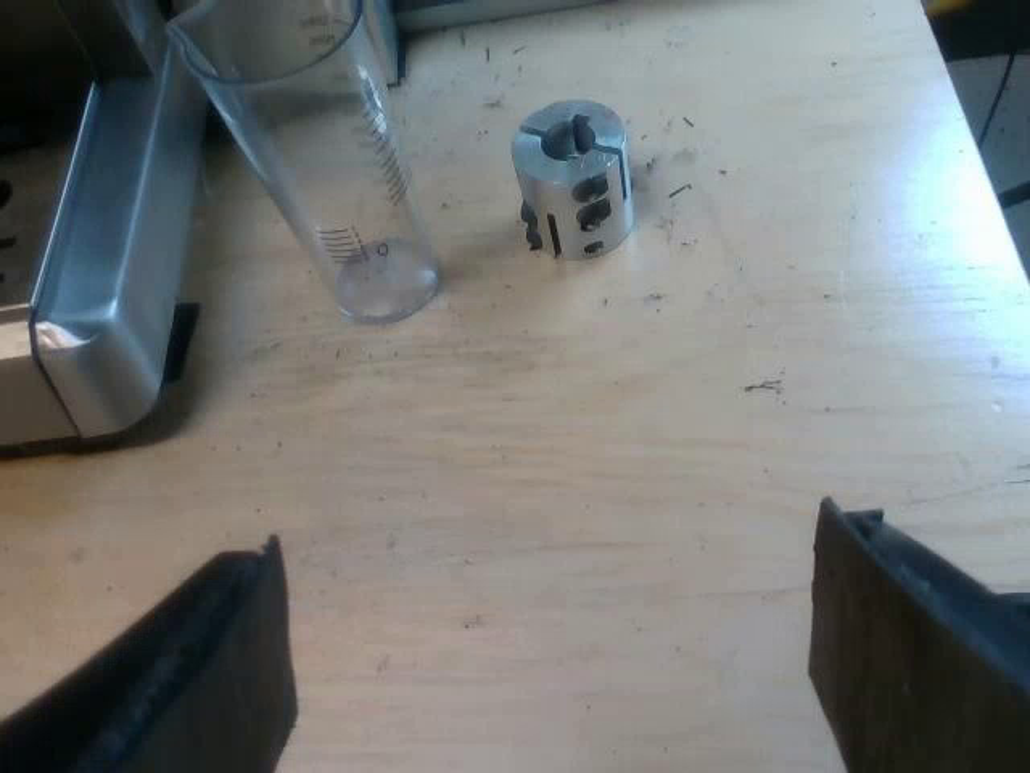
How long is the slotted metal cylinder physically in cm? approx. 5.5 centimeters
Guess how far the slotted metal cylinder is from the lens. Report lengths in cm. approx. 33.0 centimeters
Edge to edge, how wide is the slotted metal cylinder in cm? approx. 3.8 centimeters
